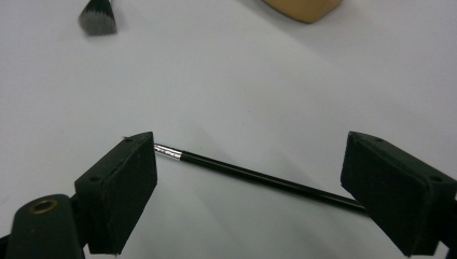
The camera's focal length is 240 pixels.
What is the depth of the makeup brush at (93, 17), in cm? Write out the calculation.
Real size: about 2.5 cm
Endpoints: (79, 17), (113, 17)
Apparent size = 113 - 79 = 34 px
Depth = focal length * real size / apparent size = 240 * 2.5 / 34 = 17.6 cm
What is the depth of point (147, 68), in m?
0.163
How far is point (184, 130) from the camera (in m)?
0.140
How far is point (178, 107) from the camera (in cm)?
14.7
